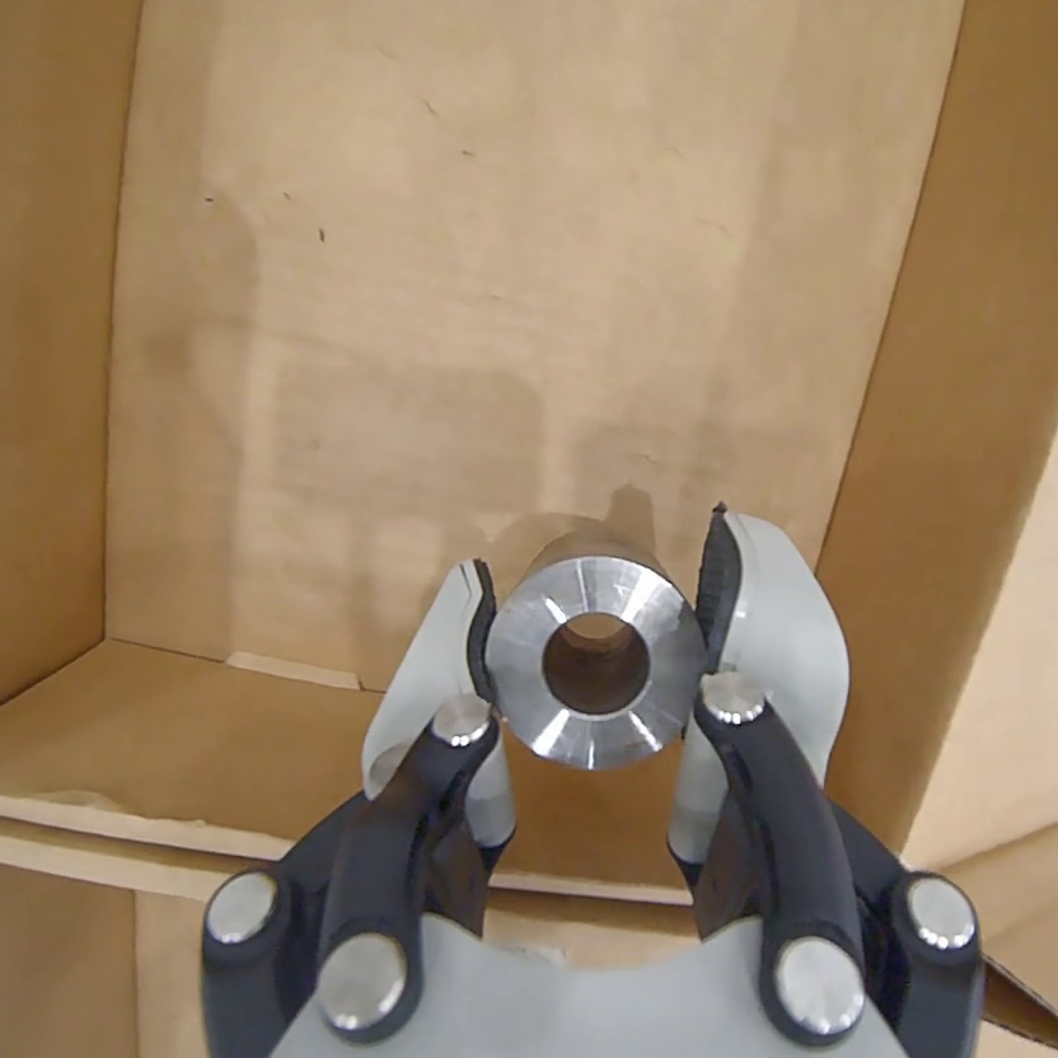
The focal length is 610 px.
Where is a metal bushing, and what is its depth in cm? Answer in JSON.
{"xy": [586, 594], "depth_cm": 10.6}
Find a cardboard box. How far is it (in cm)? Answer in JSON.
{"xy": [460, 237], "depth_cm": 15.3}
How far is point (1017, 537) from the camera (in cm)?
11.8
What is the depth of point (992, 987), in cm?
13.4
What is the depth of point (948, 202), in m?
0.148
